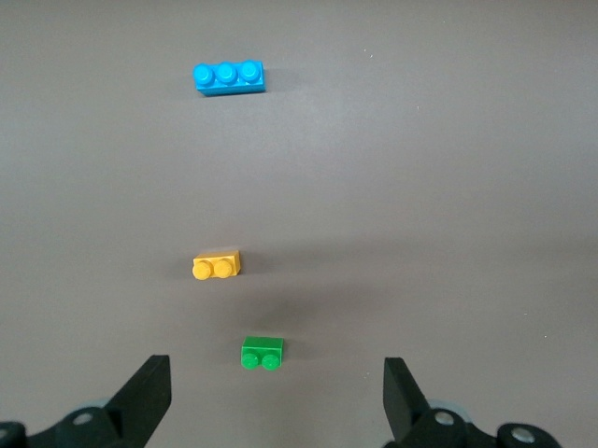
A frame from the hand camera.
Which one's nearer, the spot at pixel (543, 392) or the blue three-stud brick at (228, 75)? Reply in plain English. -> Of the two, the spot at pixel (543, 392) and the blue three-stud brick at (228, 75), the one nearest the camera is the blue three-stud brick at (228, 75).
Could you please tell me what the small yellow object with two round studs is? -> It is a yellow toy building brick.
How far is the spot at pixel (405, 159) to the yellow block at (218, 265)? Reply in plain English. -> From the spot at pixel (405, 159) to the yellow block at (218, 265) it is 32.6 cm.
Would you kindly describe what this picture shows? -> The picture shows three toy building bricks, one blue, one yellow and one green, spread out on a plain grey surface with two black gripper fingers at the bottom edge.
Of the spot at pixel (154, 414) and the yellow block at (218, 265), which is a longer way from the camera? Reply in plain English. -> Looking at the spot at pixel (154, 414) and the yellow block at (218, 265), the one further back is the yellow block at (218, 265).
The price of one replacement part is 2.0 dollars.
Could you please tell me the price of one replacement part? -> 2.0 dollars
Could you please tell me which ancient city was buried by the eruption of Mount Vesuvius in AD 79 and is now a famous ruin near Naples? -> The city of Pompeii was buried by that eruption.
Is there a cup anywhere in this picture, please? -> No, there is no cup in the picture.
